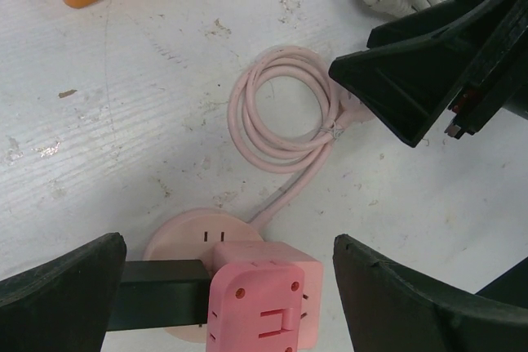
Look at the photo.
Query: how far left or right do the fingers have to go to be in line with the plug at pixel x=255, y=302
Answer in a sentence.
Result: Taken left-right from the claw, the plug at pixel x=255, y=302 is located 13 mm right.
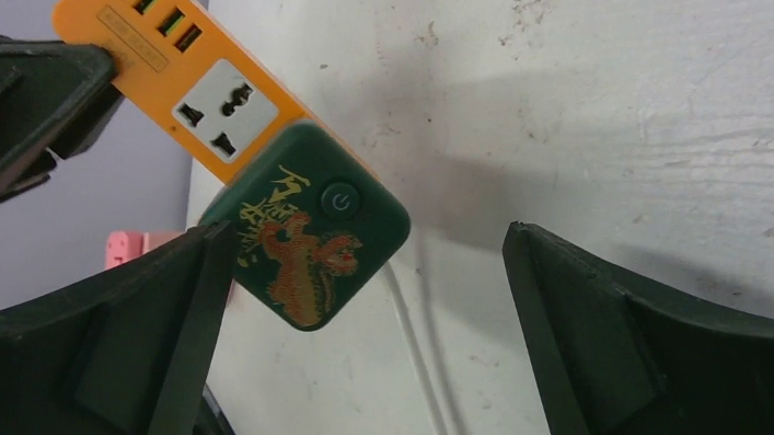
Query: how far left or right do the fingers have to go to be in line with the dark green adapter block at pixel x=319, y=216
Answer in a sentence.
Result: Taken left-right from the claw, the dark green adapter block at pixel x=319, y=216 is located 17 mm left.
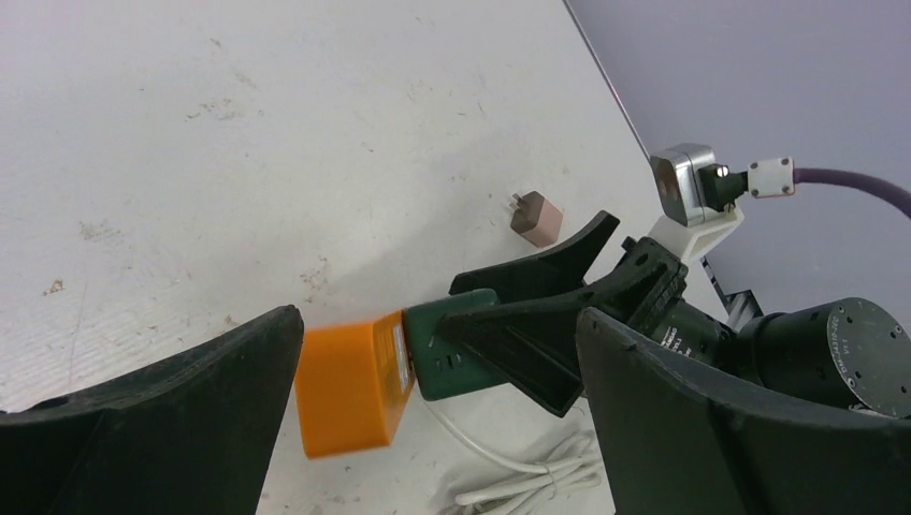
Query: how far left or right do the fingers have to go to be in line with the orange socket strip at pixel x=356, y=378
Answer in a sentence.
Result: Taken left-right from the claw, the orange socket strip at pixel x=356, y=378 is located 37 mm left.
